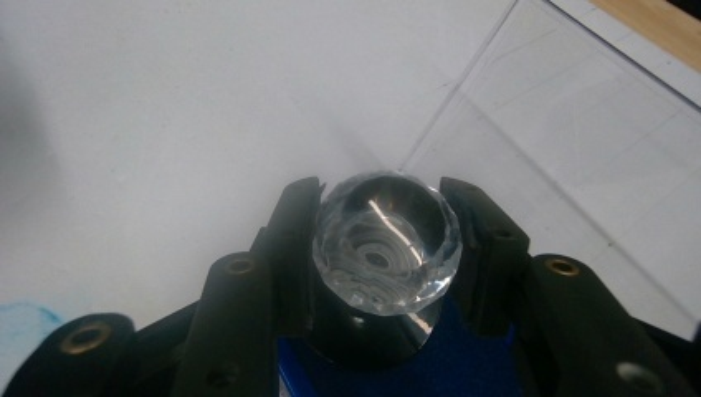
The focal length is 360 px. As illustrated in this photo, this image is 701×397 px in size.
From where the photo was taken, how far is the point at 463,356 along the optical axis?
0.419 feet

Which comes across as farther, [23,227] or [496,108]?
[496,108]

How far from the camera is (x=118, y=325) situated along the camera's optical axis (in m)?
0.061

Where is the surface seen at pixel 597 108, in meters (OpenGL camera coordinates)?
(0.147, 0.054, -0.211)

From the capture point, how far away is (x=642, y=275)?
162mm

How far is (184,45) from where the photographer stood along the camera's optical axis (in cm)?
21.5

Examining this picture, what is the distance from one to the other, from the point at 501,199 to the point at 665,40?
0.228 m

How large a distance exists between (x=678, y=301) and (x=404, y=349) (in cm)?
14.3

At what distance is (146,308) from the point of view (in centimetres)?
14.3

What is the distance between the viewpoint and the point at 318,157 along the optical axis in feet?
0.597

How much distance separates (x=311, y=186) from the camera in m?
0.103

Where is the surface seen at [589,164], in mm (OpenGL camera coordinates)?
(129, 19, -191)

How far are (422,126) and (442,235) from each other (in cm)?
12.1

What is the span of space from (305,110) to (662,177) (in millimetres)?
194

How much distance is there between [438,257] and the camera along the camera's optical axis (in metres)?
0.086

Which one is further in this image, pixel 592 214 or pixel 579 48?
pixel 579 48

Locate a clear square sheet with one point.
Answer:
(581, 149)

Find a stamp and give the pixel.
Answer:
[384,240]

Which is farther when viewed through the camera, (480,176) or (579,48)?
(579,48)
